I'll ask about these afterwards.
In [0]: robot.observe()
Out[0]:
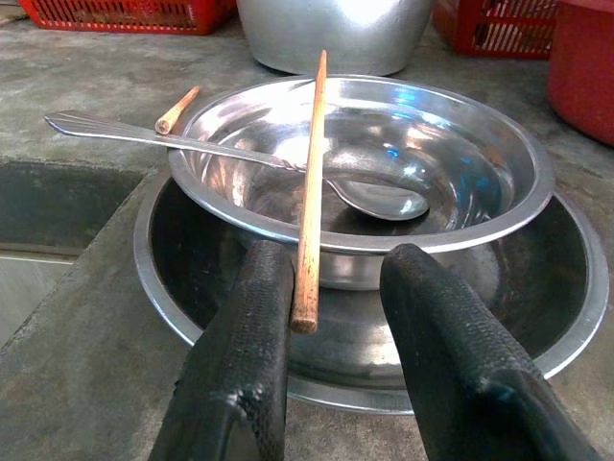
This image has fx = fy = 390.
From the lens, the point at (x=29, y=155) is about 250 millimeters away.
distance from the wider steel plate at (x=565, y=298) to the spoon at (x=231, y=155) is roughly 138 millimeters
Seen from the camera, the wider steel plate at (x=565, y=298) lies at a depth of 134 millimeters.
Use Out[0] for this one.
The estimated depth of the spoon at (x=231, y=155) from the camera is 169 millimeters.
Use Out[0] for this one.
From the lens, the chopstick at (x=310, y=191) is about 133 millimeters away.
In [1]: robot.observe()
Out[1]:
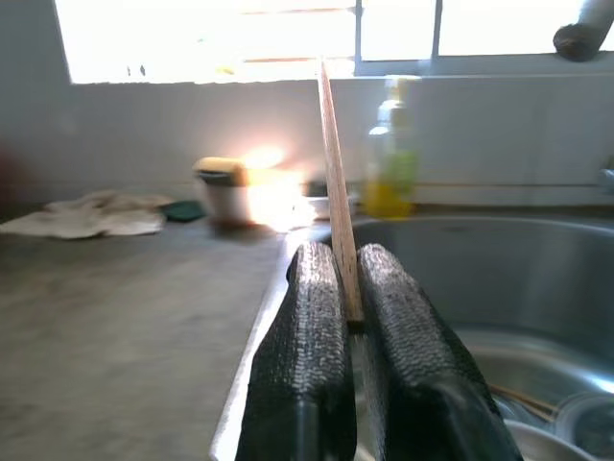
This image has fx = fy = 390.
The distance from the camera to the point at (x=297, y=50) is 839 millimeters.
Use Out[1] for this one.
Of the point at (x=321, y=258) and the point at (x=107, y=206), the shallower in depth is the point at (x=321, y=258).
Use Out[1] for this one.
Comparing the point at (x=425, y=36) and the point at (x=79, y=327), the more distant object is the point at (x=425, y=36).
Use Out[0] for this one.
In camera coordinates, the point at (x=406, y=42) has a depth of 371 millimeters.
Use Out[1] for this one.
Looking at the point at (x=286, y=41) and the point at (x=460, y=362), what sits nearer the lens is the point at (x=460, y=362).
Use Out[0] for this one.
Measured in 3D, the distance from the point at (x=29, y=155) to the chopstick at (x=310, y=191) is 217 millimeters.
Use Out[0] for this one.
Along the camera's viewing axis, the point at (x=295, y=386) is 105 millimeters out.
